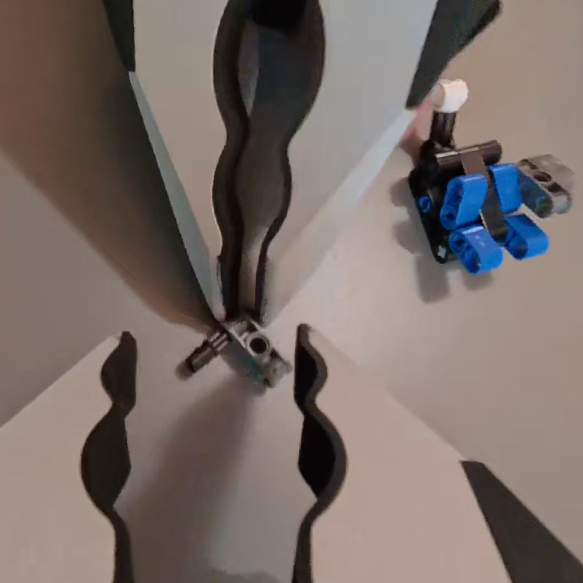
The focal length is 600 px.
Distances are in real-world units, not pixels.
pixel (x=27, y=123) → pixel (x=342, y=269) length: 9.9 cm.
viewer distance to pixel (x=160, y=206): 17.4 cm.
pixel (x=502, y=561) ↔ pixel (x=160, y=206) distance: 13.1 cm.
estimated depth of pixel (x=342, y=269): 18.9 cm.
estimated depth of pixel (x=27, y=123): 16.6 cm.
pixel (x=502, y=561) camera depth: 7.6 cm.
